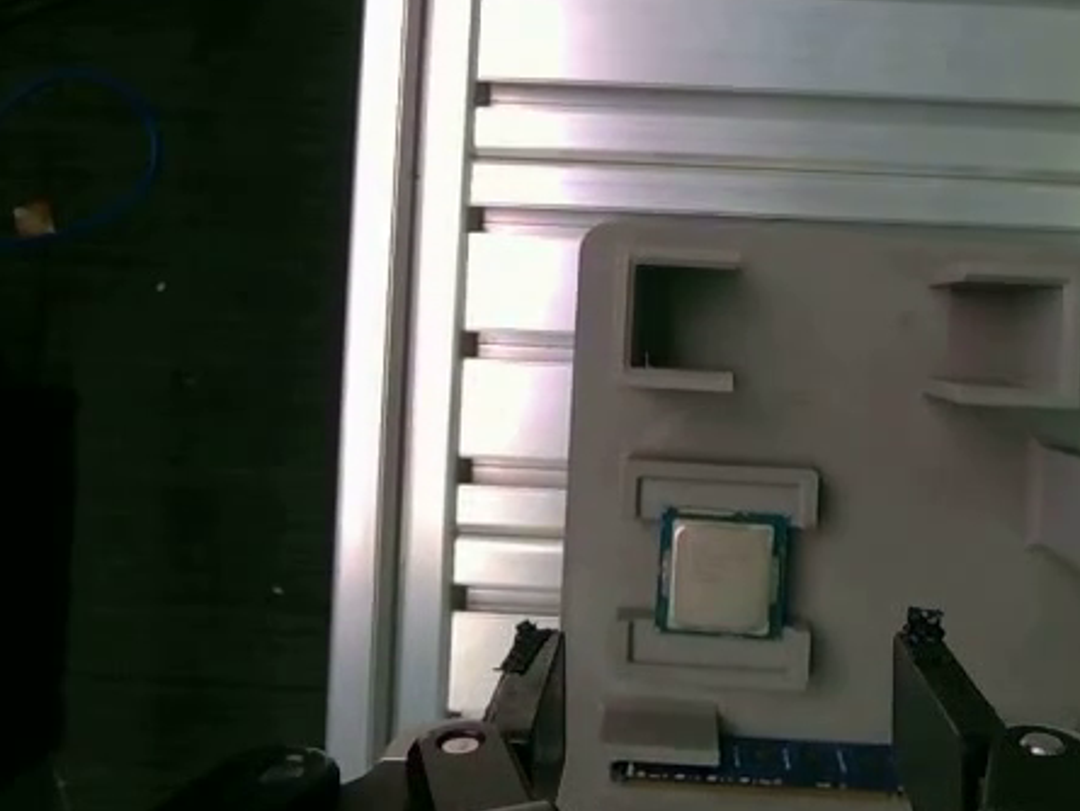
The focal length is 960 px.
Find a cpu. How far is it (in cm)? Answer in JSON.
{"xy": [724, 571], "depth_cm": 28.2}
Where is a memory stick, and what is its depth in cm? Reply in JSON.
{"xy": [802, 758], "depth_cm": 28.2}
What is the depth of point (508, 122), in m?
0.31
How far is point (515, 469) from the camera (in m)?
0.31
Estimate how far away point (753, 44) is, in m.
0.31
